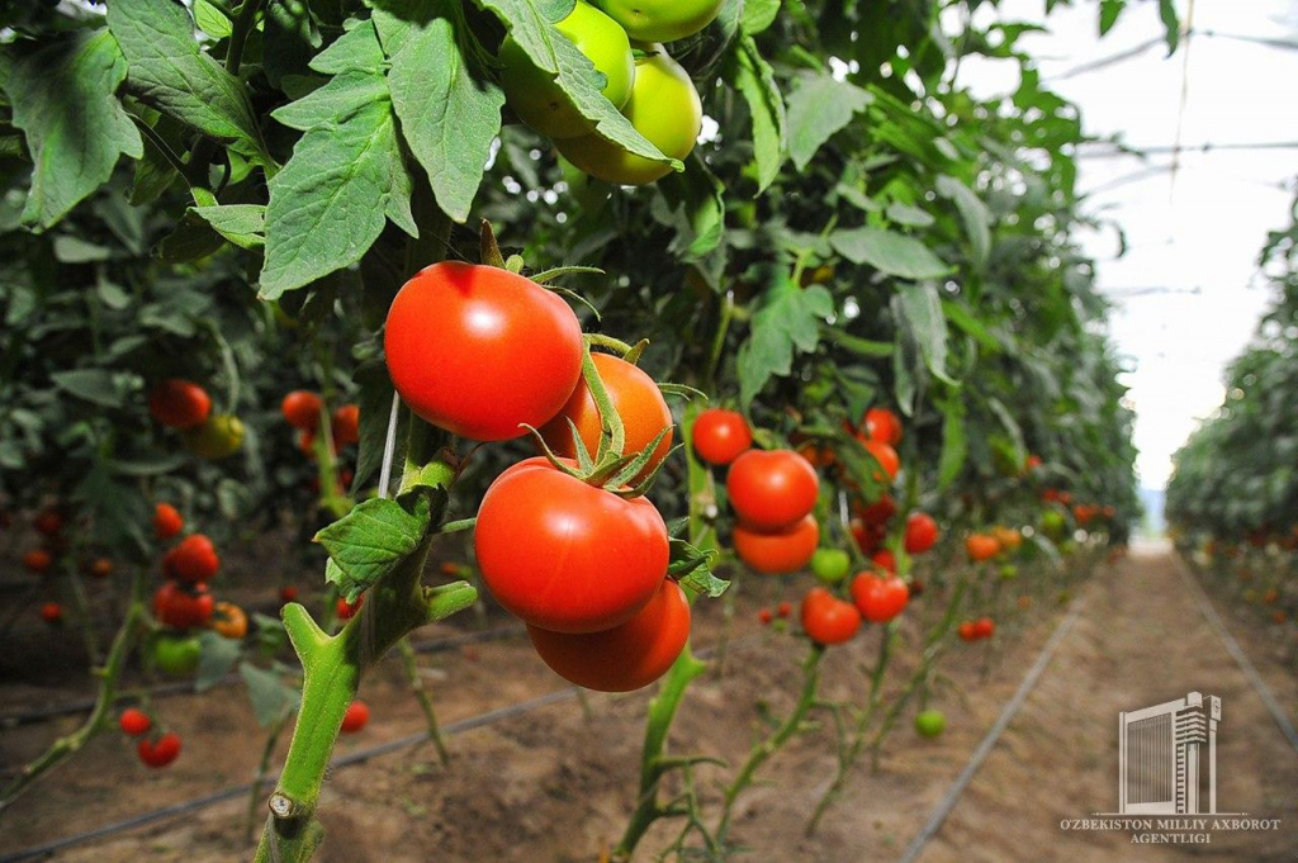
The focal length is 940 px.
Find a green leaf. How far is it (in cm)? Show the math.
Location: (761, 109)
Opposite edges: (748, 36), (773, 179)
Apparent size = sqrt((773 - 748)^2 + (179 - 36)^2) = 145 px
Actual size: about 7.4 cm
Distance = focal length * actual size / apparent size = 940 * 7.4 / 145 = 48.0 cm
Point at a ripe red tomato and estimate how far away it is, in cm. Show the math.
Location: (482, 349)
Opposite edges: (388, 318), (576, 380)
Apparent size = sqrt((576 - 388)^2 + (380 - 318)^2) = 198 px
Actual size: about 7.2 cm
Distance = focal length * actual size / apparent size = 940 * 7.2 / 198 = 34.2 cm
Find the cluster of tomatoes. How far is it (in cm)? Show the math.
Location: (552, 496)
Opposite edges: (450, 262), (645, 683)
Apparent size = sqrt((645 - 450)^2 + (683 - 262)^2) = 464 px
Actual size: about 17.0 cm
Distance = focal length * actual size / apparent size = 940 * 17.0 / 464 = 34.4 cm
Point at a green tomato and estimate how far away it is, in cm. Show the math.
Location: (649, 118)
Opposite edges: (597, 176), (688, 75)
Apparent size = sqrt((688 - 597)^2 + (176 - 75)^2) = 136 px
Actual size: about 5.7 cm
Distance = focal length * actual size / apparent size = 940 * 5.7 / 136 = 39.4 cm
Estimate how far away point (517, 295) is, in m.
0.35
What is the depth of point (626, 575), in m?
0.34
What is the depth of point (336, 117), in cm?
32.1
